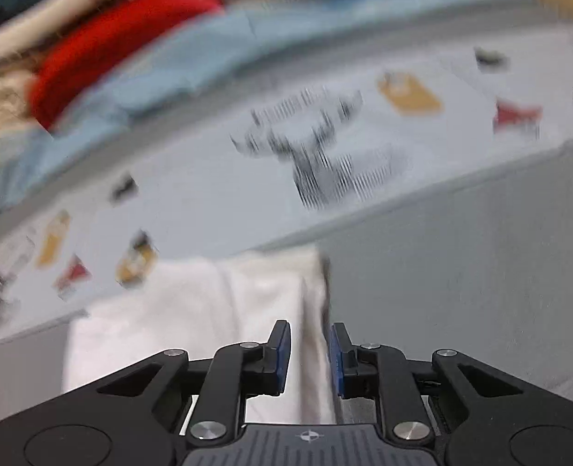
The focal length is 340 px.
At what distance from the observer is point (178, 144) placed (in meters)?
0.547

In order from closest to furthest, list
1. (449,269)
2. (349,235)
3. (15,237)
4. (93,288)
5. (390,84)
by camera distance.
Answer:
(449,269) → (349,235) → (93,288) → (390,84) → (15,237)

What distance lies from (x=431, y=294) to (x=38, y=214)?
0.772 m

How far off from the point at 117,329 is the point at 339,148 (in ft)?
0.994

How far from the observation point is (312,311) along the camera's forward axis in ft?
0.808

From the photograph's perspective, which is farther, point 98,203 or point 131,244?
point 98,203

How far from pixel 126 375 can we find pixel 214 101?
0.623 metres

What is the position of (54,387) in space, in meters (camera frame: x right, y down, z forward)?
(-0.273, 0.172, 0.305)

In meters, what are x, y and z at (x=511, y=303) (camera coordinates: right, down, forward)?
(0.162, 0.050, 0.209)

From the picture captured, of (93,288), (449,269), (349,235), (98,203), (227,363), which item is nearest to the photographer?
(227,363)

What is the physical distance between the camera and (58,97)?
2.315 feet

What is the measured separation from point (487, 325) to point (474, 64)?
0.428 meters

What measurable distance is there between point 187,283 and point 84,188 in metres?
0.480

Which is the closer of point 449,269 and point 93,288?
point 449,269

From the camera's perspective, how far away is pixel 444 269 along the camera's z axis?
248mm

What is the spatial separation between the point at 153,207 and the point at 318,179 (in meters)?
0.233

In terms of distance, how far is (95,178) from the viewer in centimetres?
60.6

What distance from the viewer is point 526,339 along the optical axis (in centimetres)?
18.8

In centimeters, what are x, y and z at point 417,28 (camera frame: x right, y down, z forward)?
(25.8, -42.5, 58.5)

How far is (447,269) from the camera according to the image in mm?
247

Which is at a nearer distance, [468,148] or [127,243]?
[468,148]

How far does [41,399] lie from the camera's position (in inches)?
11.78

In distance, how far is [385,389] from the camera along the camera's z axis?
0.070 meters
